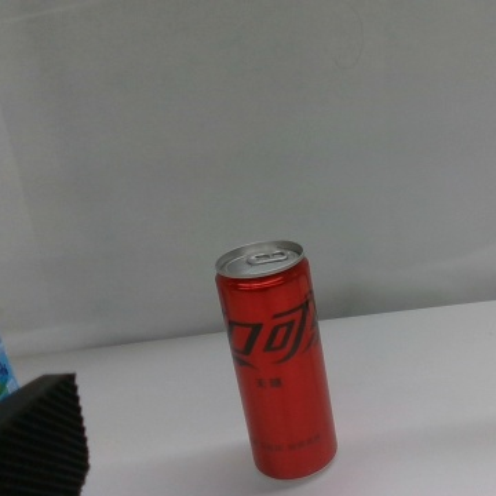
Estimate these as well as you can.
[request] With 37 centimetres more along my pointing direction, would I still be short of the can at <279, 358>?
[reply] No
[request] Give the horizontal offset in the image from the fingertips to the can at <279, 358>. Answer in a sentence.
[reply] Laterally, the can at <279, 358> lies away from the gripper tips by 2.9 centimetres to the left.
